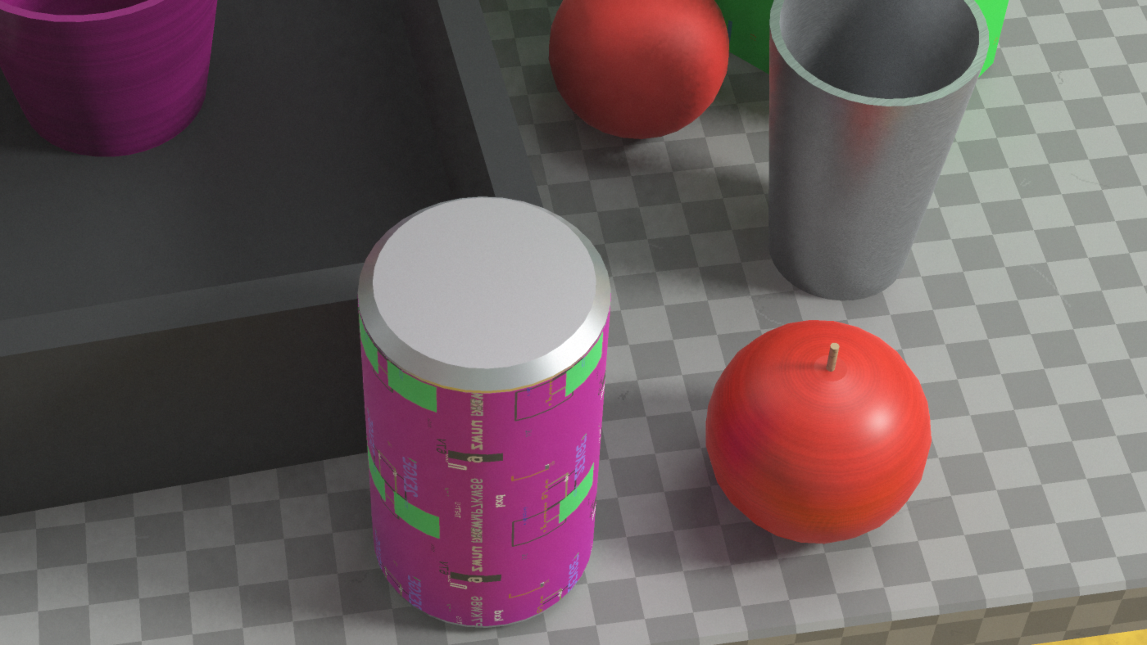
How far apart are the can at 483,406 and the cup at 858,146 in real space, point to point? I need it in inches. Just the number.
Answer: 6.6
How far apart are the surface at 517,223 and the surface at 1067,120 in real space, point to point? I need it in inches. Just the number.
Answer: 11.1
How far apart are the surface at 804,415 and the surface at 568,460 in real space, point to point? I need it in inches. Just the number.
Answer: 3.0
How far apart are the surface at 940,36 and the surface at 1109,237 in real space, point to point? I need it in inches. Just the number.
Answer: 4.3
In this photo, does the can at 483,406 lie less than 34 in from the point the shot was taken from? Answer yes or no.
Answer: yes
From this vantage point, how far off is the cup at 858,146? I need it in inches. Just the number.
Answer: 26.4
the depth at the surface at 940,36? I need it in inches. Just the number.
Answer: 27.5
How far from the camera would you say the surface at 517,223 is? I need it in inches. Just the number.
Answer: 23.3
